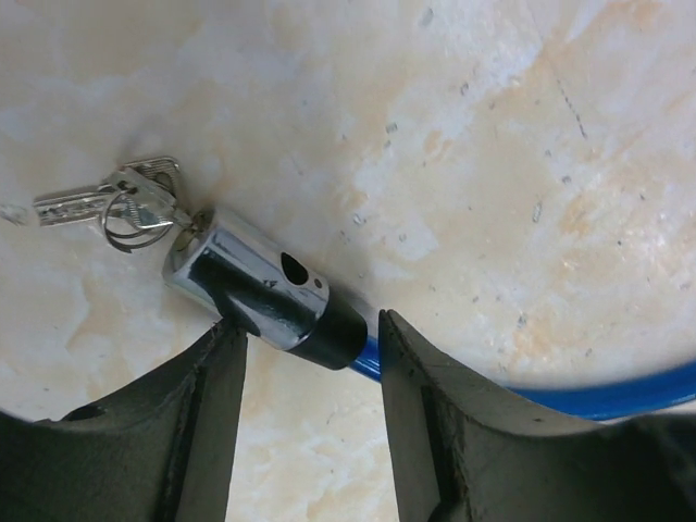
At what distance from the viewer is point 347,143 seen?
0.13 metres

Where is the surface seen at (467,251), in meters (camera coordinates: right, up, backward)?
(0.038, 0.003, -0.157)

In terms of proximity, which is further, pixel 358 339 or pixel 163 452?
pixel 358 339

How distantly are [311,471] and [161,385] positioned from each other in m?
0.13

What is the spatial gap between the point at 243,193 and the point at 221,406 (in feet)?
0.19

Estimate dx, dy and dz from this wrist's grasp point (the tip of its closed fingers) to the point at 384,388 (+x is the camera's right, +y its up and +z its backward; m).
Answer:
(0.022, -0.017, 0.014)

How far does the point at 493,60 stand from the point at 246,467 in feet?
0.55

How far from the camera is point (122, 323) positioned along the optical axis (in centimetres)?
14.2

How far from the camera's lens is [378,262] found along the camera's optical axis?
151mm

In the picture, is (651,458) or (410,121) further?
(410,121)

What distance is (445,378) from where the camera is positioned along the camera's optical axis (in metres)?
0.10

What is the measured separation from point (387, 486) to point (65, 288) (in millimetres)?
155

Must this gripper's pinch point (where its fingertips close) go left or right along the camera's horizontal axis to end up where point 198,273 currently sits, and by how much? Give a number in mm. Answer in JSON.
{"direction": "left", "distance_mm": 26}

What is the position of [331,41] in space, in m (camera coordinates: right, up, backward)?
(-0.004, 0.055, -0.118)

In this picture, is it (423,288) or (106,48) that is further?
(423,288)

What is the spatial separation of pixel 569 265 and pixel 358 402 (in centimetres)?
9.0

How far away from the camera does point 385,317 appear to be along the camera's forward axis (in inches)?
5.66

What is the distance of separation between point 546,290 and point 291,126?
10.8 cm

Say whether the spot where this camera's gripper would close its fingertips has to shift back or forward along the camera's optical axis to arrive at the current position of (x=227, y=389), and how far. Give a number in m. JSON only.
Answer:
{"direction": "back", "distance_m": 0.036}

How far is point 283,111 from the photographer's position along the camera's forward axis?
0.12 metres

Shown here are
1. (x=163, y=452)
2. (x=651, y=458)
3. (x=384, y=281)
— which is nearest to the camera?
(x=651, y=458)

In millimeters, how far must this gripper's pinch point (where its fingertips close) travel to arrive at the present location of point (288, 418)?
49

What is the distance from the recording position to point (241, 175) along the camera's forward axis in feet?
0.42

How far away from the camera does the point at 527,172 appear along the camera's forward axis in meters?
0.15

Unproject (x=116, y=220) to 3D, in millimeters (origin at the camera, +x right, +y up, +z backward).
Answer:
(-65, 11, -126)

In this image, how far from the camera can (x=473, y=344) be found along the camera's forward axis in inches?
6.98

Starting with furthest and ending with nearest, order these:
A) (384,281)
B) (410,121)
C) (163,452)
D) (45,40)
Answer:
(384,281), (410,121), (45,40), (163,452)
